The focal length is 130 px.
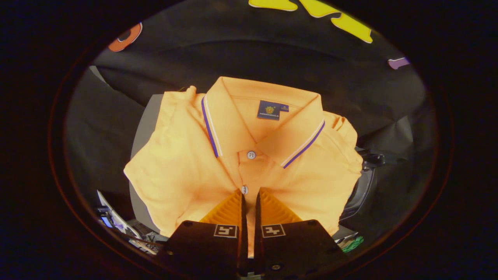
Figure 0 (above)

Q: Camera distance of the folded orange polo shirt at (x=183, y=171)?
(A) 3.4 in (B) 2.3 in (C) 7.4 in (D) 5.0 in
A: D
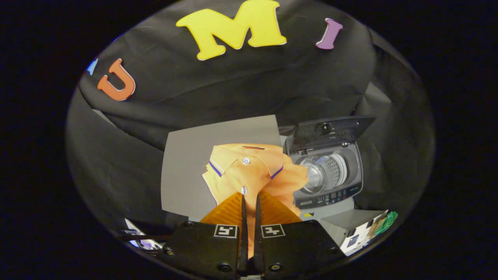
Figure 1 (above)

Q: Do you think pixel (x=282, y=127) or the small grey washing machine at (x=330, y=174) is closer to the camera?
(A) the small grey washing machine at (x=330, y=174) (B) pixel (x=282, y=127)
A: A
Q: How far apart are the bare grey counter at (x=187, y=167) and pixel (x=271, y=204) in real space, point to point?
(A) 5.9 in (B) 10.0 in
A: B
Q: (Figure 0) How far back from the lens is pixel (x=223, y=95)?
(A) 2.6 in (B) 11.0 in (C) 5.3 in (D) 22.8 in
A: C
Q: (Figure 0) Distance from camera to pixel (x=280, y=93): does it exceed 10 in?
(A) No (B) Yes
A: A
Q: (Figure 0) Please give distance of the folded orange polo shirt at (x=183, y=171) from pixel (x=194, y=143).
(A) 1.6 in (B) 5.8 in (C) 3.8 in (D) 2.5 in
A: A
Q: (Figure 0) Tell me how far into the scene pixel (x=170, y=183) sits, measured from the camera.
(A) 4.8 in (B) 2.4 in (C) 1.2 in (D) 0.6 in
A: A
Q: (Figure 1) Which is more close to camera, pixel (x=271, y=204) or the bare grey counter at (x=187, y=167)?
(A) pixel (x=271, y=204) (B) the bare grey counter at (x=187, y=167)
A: A
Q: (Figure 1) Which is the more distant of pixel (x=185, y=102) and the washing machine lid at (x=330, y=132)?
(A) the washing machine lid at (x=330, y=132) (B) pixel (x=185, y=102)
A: B
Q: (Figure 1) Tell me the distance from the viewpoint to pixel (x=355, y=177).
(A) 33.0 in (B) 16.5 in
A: B
